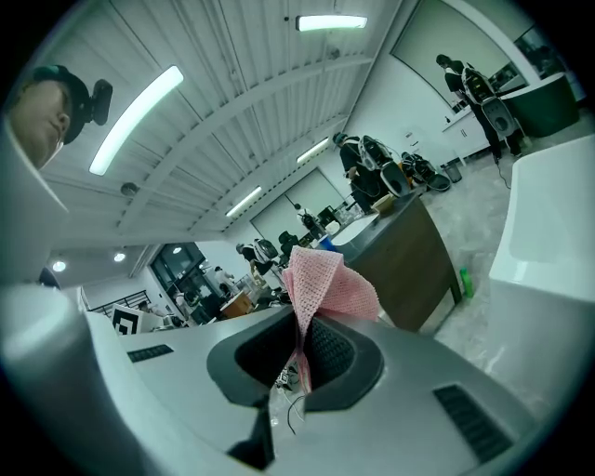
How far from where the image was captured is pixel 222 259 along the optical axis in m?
4.939

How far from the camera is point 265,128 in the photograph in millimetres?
2330

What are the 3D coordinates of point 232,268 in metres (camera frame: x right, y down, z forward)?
(-2.496, 1.237, 4.973)

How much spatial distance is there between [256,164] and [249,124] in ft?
4.075

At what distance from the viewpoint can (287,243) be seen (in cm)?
285.3

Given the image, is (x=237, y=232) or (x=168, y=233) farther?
(x=237, y=232)

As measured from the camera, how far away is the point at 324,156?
16.103 ft

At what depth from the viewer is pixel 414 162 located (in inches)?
78.41

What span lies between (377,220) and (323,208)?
14.726ft

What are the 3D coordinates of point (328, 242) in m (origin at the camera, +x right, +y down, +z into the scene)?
(0.180, 0.038, 0.819)

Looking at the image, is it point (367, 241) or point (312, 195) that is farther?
point (312, 195)

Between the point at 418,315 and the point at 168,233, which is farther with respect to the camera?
the point at 168,233

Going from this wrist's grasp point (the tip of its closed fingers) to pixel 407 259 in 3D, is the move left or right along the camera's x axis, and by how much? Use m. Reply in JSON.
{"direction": "right", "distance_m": 0.484}

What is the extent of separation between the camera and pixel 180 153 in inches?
55.03

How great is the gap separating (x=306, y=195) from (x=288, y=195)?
639mm

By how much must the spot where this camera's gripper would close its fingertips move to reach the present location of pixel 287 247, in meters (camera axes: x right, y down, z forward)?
(-0.209, 0.189, 2.699)

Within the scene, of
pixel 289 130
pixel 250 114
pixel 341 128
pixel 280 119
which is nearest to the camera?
pixel 250 114

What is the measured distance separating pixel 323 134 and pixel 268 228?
12.081 ft

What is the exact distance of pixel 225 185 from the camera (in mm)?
3042

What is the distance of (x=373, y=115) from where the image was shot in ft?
9.392

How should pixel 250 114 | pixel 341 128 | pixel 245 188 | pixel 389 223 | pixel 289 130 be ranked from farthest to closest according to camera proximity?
pixel 341 128 → pixel 245 188 → pixel 289 130 → pixel 250 114 → pixel 389 223

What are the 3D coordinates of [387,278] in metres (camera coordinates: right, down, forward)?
(0.365, 0.176, 0.507)

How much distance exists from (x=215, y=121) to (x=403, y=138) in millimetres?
4073

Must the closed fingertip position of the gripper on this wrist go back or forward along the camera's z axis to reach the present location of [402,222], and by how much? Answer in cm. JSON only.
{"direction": "forward", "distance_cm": 40.5}

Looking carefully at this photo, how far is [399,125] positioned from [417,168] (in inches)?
62.27

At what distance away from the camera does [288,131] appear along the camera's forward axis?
2.876 meters

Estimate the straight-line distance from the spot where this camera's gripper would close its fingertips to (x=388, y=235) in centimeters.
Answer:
54.7
